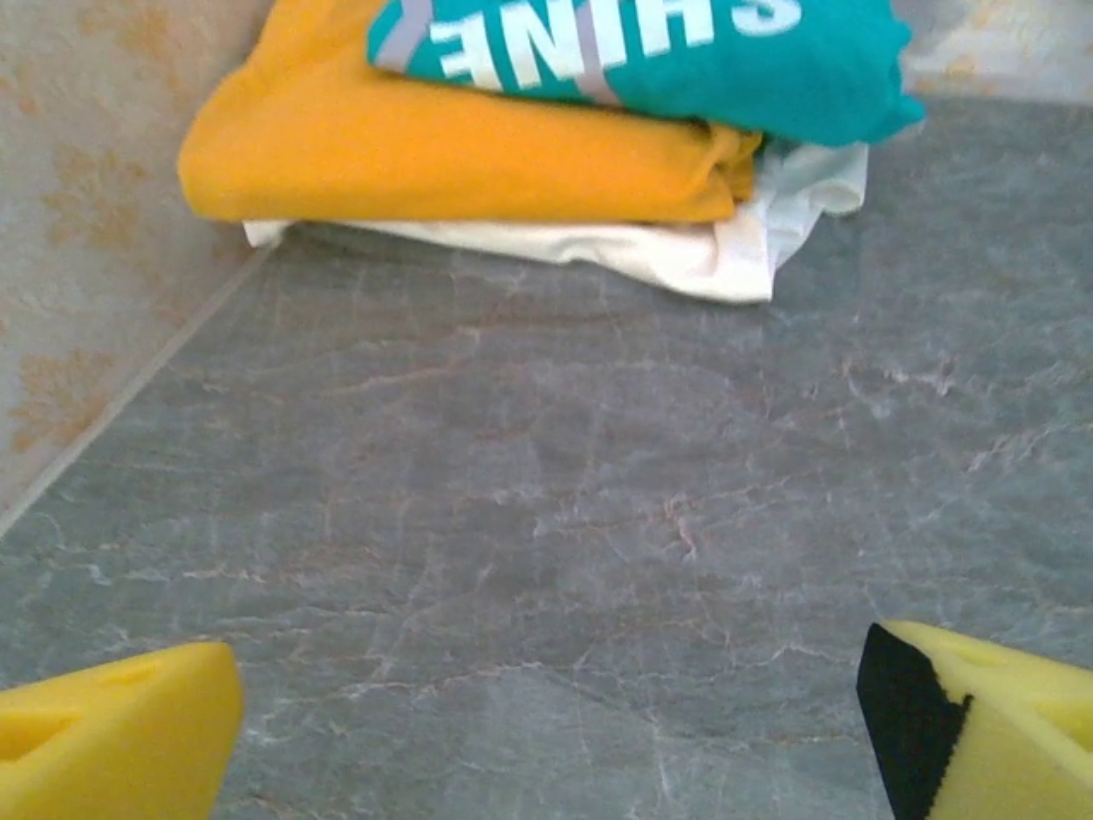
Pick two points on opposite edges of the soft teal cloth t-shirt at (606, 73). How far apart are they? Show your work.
True span ≈ 19.8 cm
Opposite edges: (398, 73), (900, 73)
Span in the image = 900 - 398 = 502 px
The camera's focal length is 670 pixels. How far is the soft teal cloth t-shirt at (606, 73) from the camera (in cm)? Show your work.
Depth = focal length · true span / span in the image = 670 · 19.8 / 502 = 26.4 cm
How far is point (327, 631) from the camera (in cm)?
20.1
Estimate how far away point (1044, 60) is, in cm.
36.5
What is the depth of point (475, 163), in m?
0.269
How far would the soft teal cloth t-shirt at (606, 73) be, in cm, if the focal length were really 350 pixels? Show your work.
Depth = focal length · true span / span in the image = 350 · 19.8 / 502 = 13.8 cm
